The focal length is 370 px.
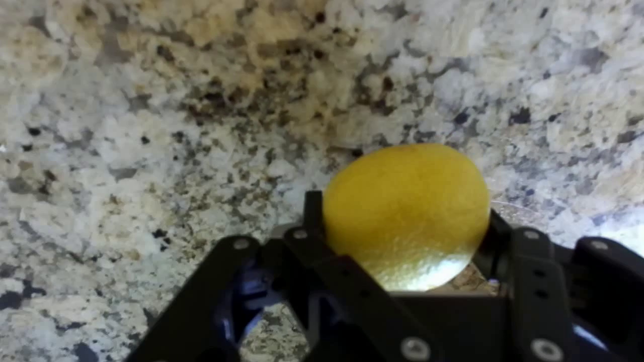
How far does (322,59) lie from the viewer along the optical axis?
15.9 cm

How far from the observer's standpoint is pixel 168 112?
0.556 ft

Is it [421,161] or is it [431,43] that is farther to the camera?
[431,43]

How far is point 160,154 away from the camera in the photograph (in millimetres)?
180

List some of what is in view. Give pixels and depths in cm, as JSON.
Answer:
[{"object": "lemon", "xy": [405, 206], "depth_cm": 11.8}]

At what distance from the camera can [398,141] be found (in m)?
0.18

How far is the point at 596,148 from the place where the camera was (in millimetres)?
185

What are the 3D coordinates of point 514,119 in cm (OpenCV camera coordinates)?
(9.1, -3.0, 17.6)

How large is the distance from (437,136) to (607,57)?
7.8 cm

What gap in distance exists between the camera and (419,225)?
0.12m

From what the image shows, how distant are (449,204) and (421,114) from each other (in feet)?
0.22

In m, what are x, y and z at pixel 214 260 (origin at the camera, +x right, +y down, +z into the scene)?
(-0.032, 0.023, 0.107)

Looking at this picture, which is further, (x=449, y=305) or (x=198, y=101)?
(x=198, y=101)

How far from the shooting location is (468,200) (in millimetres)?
124

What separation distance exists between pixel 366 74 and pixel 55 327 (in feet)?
0.84

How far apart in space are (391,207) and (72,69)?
14.7 centimetres

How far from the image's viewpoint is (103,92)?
0.16 m

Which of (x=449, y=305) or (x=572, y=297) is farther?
(x=572, y=297)
